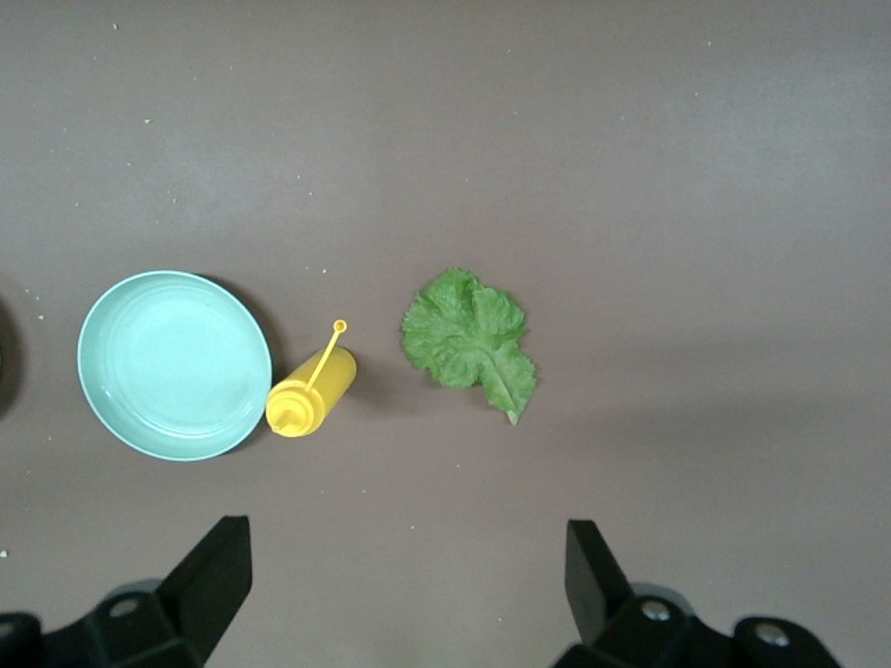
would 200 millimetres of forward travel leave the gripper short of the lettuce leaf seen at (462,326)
yep
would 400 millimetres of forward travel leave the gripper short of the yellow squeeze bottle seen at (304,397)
nope
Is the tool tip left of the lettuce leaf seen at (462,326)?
yep
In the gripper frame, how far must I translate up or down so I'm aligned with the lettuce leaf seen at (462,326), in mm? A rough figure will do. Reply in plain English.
Approximately 26 millimetres up.
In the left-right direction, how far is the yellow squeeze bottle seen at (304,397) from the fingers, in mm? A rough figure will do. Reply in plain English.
About 98 millimetres to the left.
